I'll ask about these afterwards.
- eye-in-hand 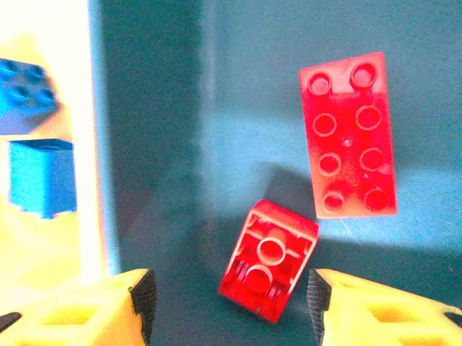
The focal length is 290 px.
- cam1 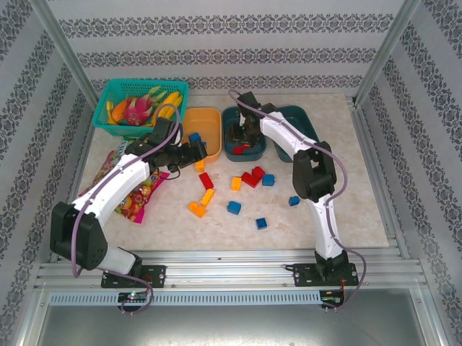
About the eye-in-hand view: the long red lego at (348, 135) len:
6.3 cm.
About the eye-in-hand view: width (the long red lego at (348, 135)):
3.2 cm.
